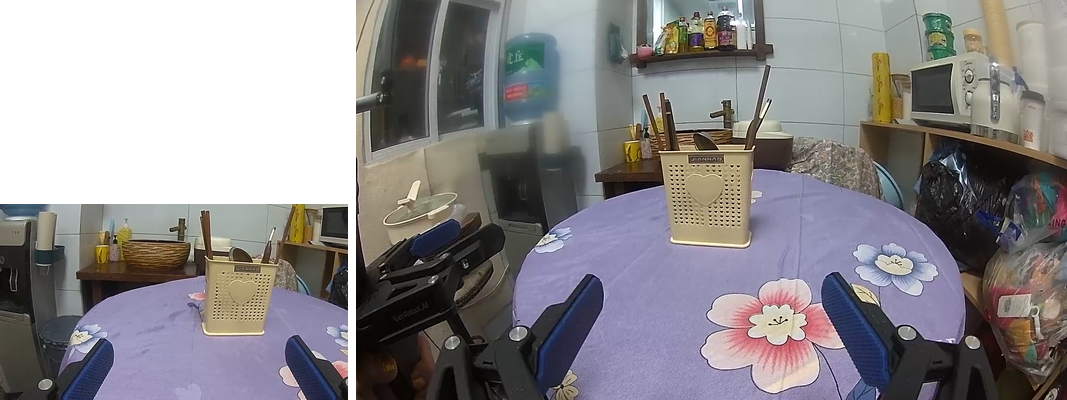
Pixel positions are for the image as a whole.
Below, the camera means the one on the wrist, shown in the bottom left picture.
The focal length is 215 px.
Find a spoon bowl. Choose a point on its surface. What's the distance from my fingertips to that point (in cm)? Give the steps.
Where the fingertips would meet: at (199, 333), depth ≈ 13.1 cm
Spoon bowl: at (239, 254), depth ≈ 41.1 cm
Forward = object depth - fingertip depth = 41.1 - 13.1 = 28.0 cm
Right of the fingertips ≈ 7.7 cm
Down from the fingertips ≈ -8.0 cm
Straight-line distance = √(forward² + right² + down²) = √(28.0² + 7.7² + (-8.0)²) = 30.1 cm
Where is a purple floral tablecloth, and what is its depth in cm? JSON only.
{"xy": [163, 358], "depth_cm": 32.9}
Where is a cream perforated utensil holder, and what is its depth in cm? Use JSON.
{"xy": [239, 300], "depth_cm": 41.1}
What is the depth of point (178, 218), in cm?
140.1
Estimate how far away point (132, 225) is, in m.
1.355
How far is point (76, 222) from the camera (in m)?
0.924
